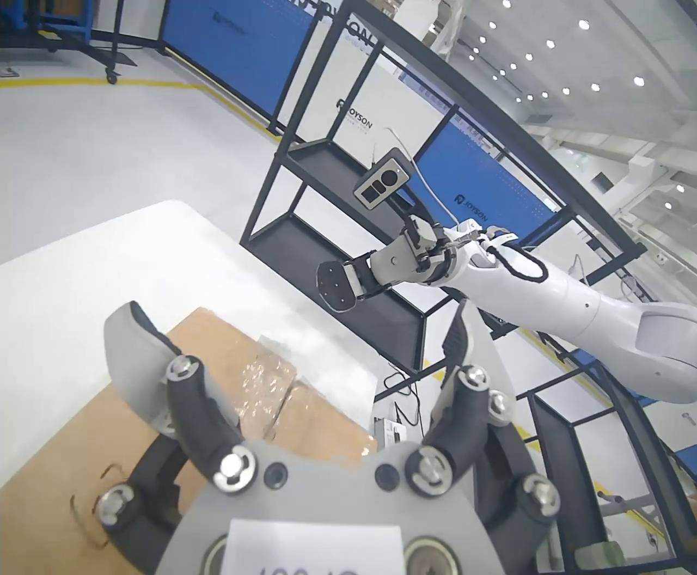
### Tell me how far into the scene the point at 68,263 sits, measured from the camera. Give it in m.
0.36

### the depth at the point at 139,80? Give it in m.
1.99

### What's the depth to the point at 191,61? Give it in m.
2.57

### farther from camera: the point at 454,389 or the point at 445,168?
point at 445,168

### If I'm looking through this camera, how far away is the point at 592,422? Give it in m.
2.44

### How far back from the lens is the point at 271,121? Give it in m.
2.69

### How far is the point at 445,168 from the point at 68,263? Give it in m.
2.77

